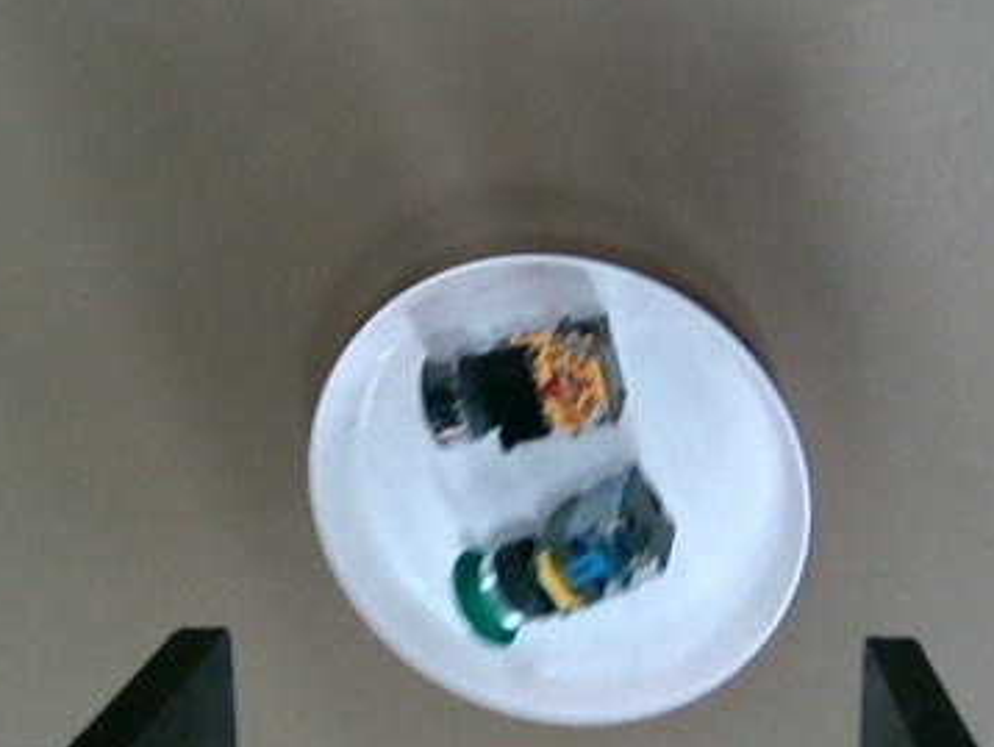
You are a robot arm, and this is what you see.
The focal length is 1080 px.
1. Should the robot shift its gripper right or left to make more space between the gripper and the orange switch near 528,390?
Right.
2. If you start at the orange switch near 528,390 and move toward the blue switch near 562,559 in the picture, do you go down or up?
Down.
